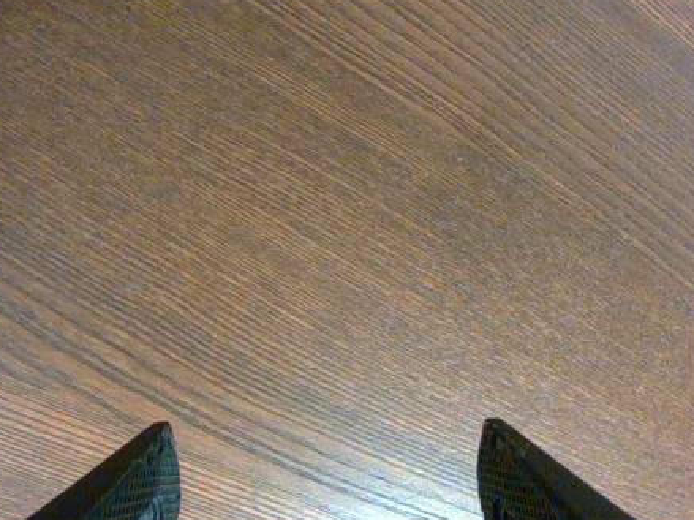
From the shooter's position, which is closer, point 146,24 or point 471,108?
point 146,24

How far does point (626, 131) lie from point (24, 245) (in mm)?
274

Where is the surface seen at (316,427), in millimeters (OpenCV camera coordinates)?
(-13, 72, 220)

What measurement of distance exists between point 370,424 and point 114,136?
159 mm

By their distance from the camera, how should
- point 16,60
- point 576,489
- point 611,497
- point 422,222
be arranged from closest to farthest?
point 576,489 < point 16,60 < point 422,222 < point 611,497

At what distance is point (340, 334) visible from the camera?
0.221m

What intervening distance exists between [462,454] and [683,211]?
6.71 inches

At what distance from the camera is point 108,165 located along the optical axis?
19.1 centimetres

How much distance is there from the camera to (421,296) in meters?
0.230

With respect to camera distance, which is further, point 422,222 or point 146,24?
point 422,222

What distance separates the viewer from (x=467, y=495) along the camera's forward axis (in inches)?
9.52

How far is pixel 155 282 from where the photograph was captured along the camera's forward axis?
0.198m

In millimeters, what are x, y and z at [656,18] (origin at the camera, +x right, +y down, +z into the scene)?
(154, -120, 259)

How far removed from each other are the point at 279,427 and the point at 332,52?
0.158m

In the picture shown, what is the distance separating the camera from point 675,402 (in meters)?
0.274

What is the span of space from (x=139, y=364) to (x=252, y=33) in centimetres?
13.8

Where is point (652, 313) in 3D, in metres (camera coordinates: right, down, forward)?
(0.157, 0.028, 0.267)

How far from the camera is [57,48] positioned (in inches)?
7.28

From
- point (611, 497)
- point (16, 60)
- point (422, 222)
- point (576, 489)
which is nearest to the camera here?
point (576, 489)

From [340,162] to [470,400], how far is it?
125 millimetres

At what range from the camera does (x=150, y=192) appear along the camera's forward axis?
0.196 m

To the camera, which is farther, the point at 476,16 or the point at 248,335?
the point at 476,16

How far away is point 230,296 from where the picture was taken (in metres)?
0.206
